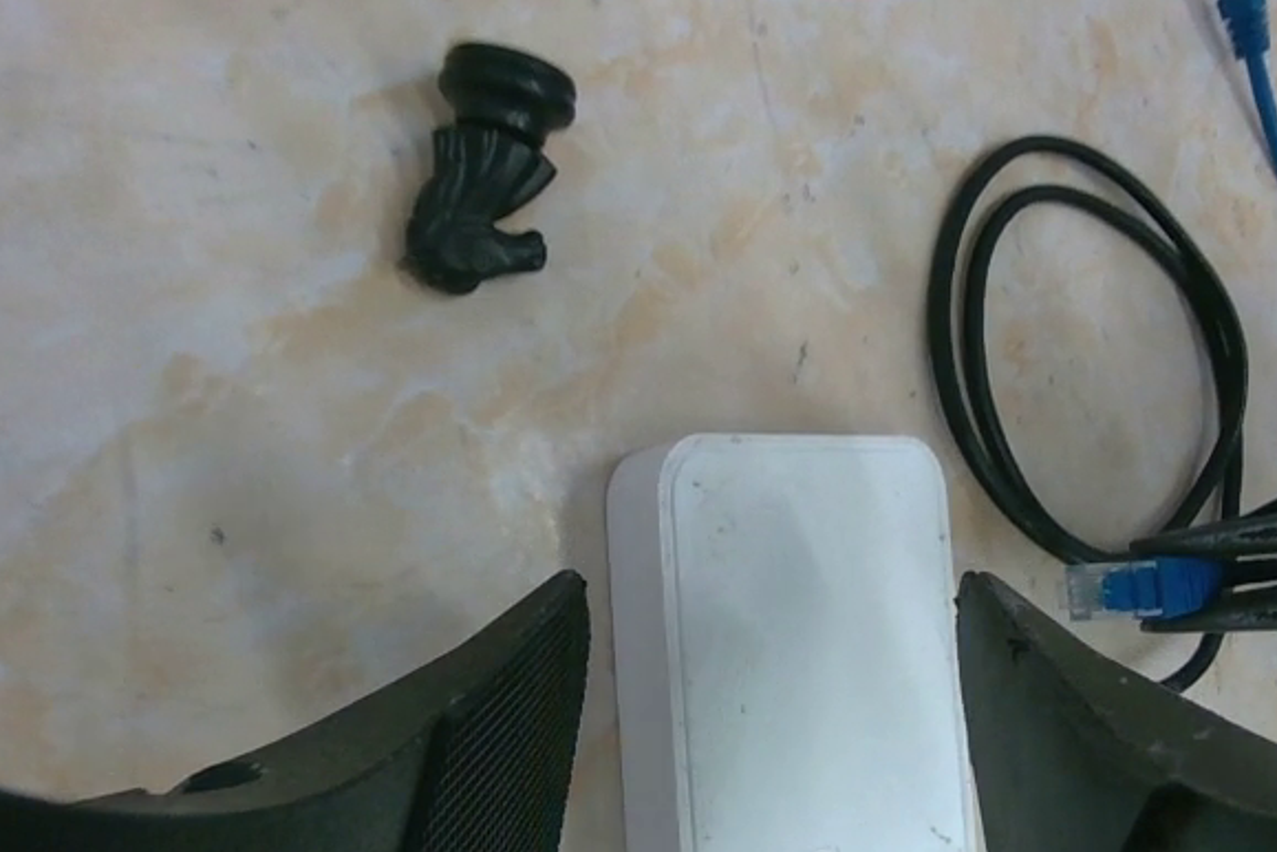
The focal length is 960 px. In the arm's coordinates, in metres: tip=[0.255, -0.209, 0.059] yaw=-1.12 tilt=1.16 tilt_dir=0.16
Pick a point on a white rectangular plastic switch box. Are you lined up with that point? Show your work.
White rectangular plastic switch box: at (781, 552)
Spot straight below the gripper: (701, 607)
Offset right in the picture ≈ 0.018 m
Offset up in the picture ≈ 0.011 m
Picture right, in the arm's axes = (cos(yaw), sin(yaw)) = (cos(-1.12), sin(-1.12)) = (0.436, -0.900)
Picture up, in the arm's axes = (-sin(yaw), cos(yaw)) = (0.900, 0.436)
Move = offset right × picture right + offset up × picture up = 0.018 × (0.436, -0.900) + 0.011 × (0.900, 0.436) = (0.018, -0.011) m
Target = tip + move = (0.255, -0.209) + (0.018, -0.011) = (0.273, -0.220) m
Length of the move = √(0.018² + (-0.011)²) = 0.021 m
Lined up (within 0.02 m)? 0.021 ≥ 0.02, so no
